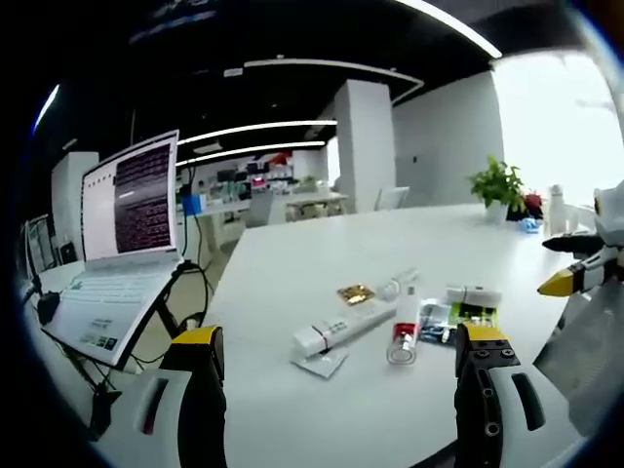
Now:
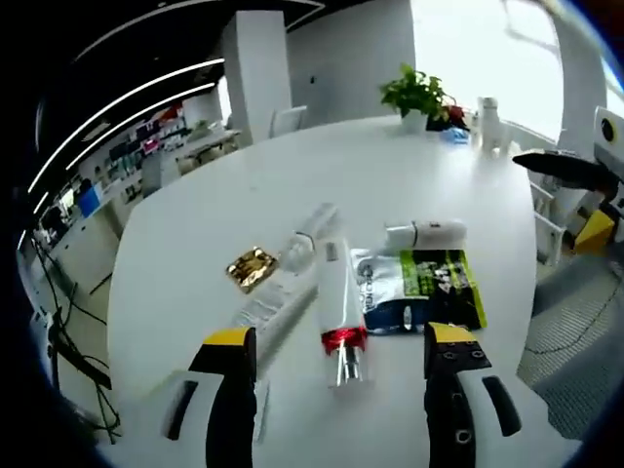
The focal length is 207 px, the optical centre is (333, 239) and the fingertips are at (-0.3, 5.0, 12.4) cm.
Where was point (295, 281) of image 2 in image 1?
[384, 305]
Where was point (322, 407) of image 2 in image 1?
[380, 370]
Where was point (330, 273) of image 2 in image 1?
[407, 300]
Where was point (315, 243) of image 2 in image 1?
[401, 286]
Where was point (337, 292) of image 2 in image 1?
[410, 310]
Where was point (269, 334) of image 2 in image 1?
[358, 328]
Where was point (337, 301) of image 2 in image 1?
[408, 314]
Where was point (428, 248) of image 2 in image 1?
[472, 303]
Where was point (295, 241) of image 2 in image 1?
[390, 283]
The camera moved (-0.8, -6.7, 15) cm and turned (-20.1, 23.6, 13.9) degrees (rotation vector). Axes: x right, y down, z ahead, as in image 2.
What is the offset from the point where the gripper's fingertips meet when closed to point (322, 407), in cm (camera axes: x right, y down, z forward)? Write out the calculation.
Match in image 1: (380, 370)
Lens distortion: too large to triangulate
Estimated depth ~ 13.2 cm
Right of the camera ~ -0.9 cm
Down from the camera ~ 14.1 cm
From the fingertips = (right, down, depth) - fingertips = (-0.9, 14.1, 13.2) - (-0.3, 5.0, 12.4) = (-0.6, 9.1, 0.8) cm
Between the fingers? no
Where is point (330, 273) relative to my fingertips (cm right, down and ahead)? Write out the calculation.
Match in image 1: (407, 300)
Lens distortion: too large to triangulate
Estimated depth ~ 19.8 cm
Right of the camera = (x - centre x) * depth / focal length = (330 - 333) * 19.8 / 207 = -0.3 cm
Down from the camera = (y - centre y) * depth / focal length = (273 - 239) * 19.8 / 207 = 3.3 cm
From the fingertips = (right, down, depth) - fingertips = (-0.3, 3.3, 19.8) - (-0.3, 5.0, 12.4) = (0.0, -1.7, 7.4) cm
Between the fingers? no
